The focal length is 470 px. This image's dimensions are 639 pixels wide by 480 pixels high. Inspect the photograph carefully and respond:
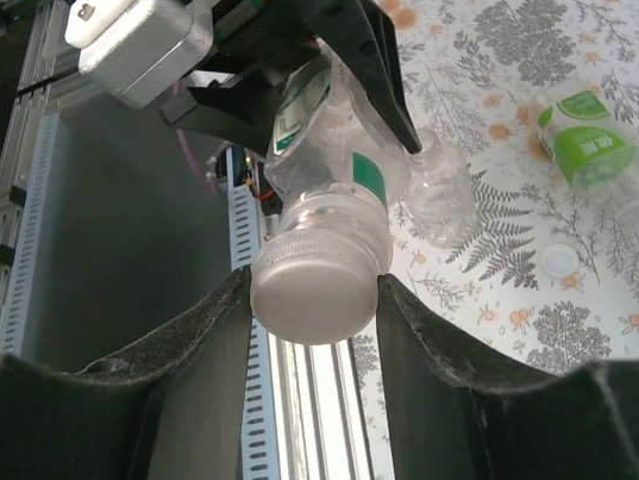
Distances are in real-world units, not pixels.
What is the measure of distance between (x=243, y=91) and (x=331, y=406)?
1.104 ft

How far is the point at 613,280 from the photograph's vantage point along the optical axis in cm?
42.4

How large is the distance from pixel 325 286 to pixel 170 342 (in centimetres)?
5.5

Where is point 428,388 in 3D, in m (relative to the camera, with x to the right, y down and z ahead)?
(0.019, 0.025, 0.080)

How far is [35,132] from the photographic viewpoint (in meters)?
0.852

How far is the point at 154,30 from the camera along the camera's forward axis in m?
0.142

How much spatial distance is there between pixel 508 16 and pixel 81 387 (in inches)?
26.33

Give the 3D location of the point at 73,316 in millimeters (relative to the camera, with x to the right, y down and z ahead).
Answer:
(-336, 104, 639)

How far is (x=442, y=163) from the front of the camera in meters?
0.375

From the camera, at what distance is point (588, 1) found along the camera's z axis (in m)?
0.548

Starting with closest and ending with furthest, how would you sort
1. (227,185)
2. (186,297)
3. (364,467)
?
(364,467) → (186,297) → (227,185)

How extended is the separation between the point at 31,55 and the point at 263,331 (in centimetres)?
86.0

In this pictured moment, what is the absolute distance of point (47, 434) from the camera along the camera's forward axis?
44mm

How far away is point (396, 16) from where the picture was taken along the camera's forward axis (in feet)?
2.128

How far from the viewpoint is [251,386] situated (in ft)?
1.666

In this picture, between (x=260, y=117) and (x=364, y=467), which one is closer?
(x=260, y=117)

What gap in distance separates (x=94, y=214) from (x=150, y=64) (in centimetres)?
62.3

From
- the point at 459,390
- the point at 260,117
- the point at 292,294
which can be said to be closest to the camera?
the point at 459,390

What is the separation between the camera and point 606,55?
51.2 centimetres

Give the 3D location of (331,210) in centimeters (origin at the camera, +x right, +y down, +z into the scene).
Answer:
(0.4, -1.0, 14.9)

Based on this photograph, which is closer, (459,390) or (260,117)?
(459,390)

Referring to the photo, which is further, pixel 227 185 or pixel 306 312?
pixel 227 185

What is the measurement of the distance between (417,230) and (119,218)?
435mm
